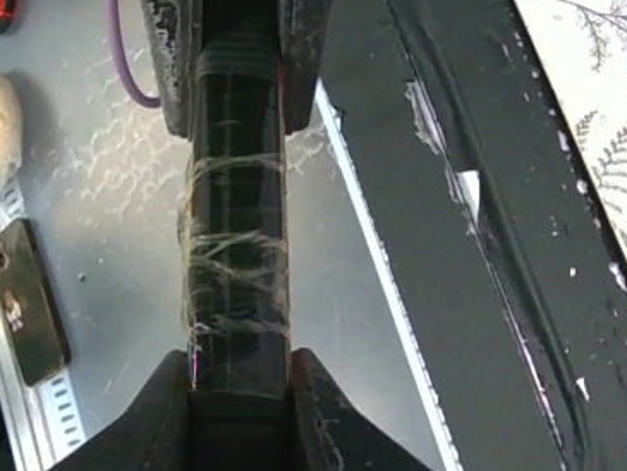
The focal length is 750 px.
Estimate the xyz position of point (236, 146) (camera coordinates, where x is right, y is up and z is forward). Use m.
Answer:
(-0.014, 0.016, 0.132)

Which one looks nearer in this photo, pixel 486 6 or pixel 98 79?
pixel 486 6

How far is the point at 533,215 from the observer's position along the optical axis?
404 mm

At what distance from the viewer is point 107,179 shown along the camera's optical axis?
2.003 ft

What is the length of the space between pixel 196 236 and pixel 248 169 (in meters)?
0.015

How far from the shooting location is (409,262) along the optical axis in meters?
0.445

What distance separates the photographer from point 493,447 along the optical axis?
0.127 m

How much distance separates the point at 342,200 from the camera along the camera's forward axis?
0.472m

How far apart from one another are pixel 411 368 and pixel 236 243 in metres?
0.340

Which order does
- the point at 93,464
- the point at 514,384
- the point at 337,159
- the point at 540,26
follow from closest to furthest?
the point at 93,464 → the point at 514,384 → the point at 540,26 → the point at 337,159

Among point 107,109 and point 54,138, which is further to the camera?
point 54,138

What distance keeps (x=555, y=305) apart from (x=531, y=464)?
30.3 cm

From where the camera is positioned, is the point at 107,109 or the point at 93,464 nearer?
the point at 93,464

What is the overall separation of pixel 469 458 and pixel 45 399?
42.9cm

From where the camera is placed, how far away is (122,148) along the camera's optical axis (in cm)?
59.7

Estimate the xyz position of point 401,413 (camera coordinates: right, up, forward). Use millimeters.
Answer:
(52, -108, 451)

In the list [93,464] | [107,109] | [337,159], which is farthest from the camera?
[107,109]

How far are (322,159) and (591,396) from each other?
0.687 ft

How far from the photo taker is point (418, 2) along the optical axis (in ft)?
1.441

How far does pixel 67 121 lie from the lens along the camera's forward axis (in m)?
0.640

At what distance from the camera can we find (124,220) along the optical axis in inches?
23.65

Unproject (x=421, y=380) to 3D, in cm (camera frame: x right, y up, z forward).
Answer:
(6.3, -8.6, 44.3)

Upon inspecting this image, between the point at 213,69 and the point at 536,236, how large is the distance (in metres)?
0.299
